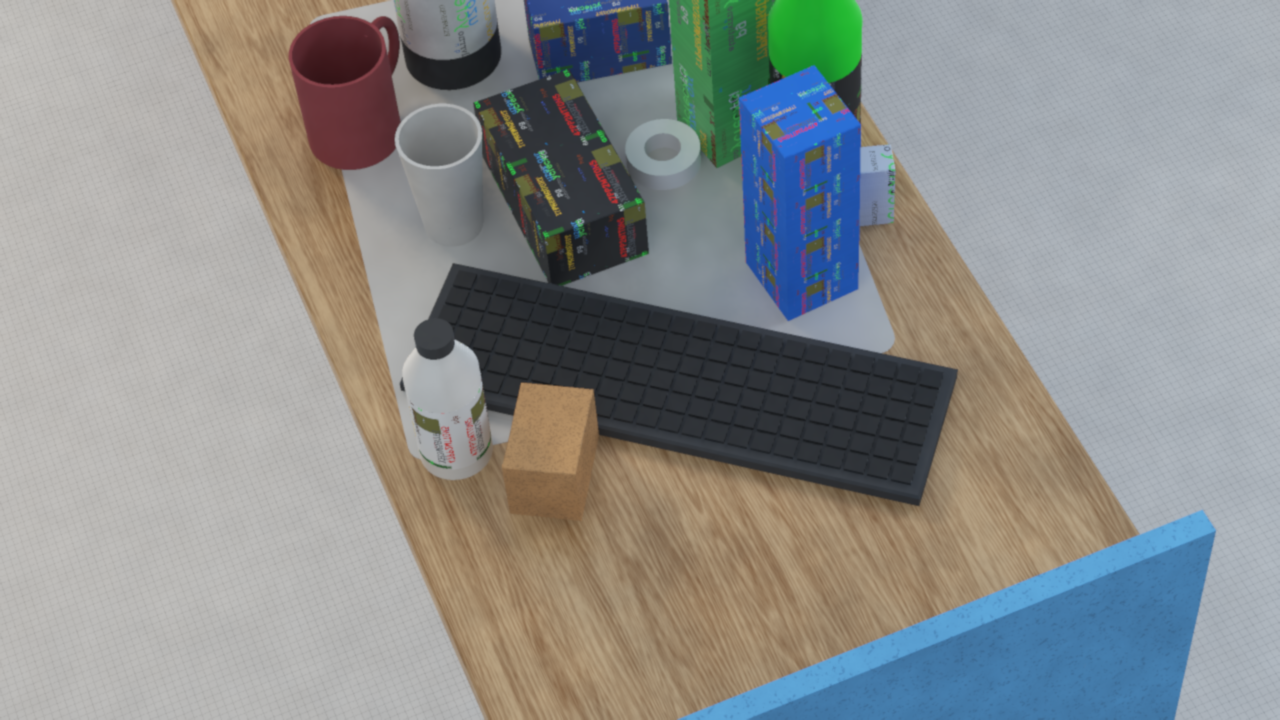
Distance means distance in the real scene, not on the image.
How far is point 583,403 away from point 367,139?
0.367 metres

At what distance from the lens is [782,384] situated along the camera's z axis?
6.910 ft

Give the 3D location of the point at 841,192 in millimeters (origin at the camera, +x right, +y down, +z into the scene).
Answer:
(159, -132, 2067)

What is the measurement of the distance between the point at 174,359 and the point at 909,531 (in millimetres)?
1408

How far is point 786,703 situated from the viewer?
1838 millimetres

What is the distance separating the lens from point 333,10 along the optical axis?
2408mm

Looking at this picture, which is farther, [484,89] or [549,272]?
[484,89]

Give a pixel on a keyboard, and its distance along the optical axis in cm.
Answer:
[707, 382], 211.1 cm

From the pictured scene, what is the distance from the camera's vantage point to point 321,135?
226.3 centimetres

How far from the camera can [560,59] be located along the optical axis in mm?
2308

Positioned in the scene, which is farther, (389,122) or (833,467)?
(389,122)

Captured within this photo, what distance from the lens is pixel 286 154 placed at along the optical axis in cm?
230.7

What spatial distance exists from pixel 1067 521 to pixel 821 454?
0.198 meters

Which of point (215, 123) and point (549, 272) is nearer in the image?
point (549, 272)

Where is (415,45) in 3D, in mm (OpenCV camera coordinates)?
(-198, -277, 2306)

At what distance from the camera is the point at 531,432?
203.2cm

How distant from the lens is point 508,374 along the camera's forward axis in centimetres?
213.1

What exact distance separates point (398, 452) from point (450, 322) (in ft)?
0.408
